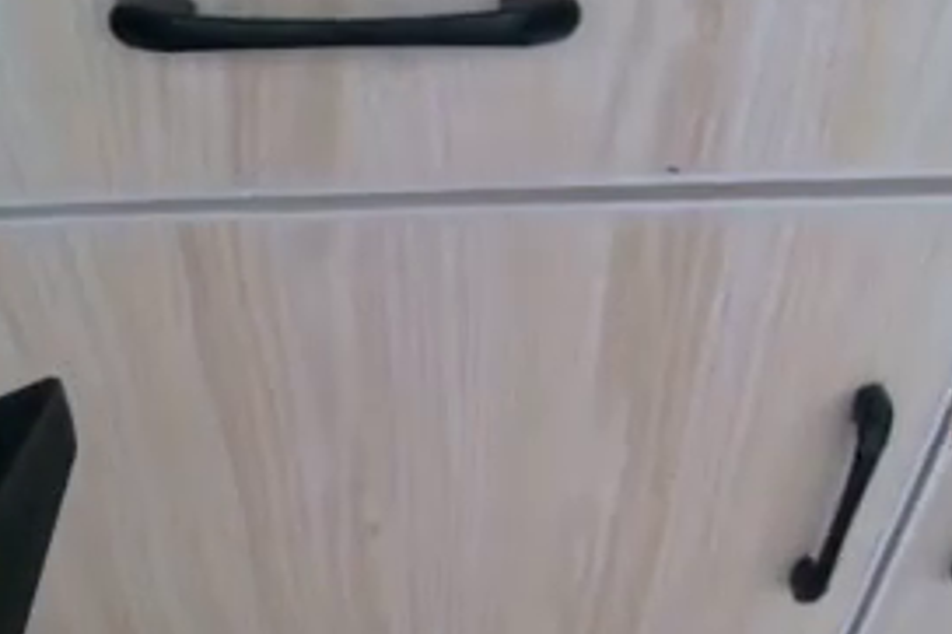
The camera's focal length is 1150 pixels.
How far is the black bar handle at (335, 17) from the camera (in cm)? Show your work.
Actual span ≈ 13.7 cm
Opposite edges: (110, 21), (579, 13)
Span in pixels = √((579 - 110)² + (21 - 13)²) = 469 px
Distance = focal length · actual span / span in pixels = 1150 · 13.7 / 469 = 33.6 cm
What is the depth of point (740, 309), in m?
0.456
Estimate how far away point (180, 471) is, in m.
0.486
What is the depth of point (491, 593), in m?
0.578
